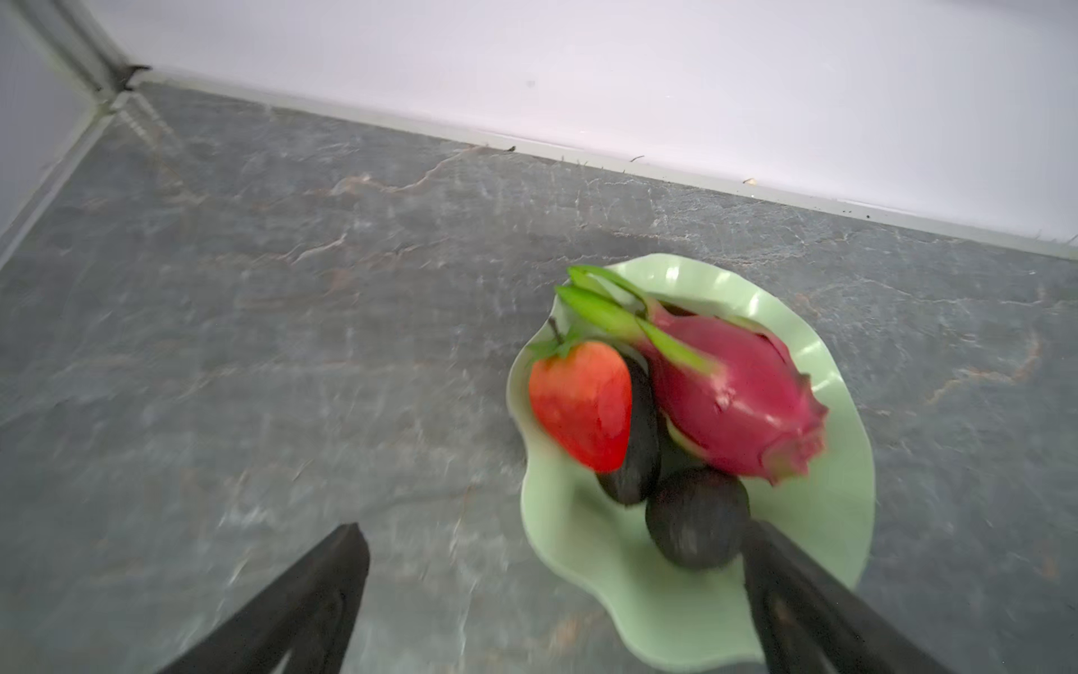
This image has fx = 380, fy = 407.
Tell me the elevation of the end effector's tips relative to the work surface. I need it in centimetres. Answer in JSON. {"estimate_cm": 17.3}
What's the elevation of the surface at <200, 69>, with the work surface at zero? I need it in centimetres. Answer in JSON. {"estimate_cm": 0.0}
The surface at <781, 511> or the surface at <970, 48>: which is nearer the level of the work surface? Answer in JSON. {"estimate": "surface at <781, 511>"}
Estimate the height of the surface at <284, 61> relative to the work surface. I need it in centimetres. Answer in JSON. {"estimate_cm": 2.1}
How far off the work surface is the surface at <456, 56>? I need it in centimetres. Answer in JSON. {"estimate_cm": 5.1}
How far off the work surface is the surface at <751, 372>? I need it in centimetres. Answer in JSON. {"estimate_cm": 9.1}
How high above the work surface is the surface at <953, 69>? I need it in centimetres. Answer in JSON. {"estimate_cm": 11.9}
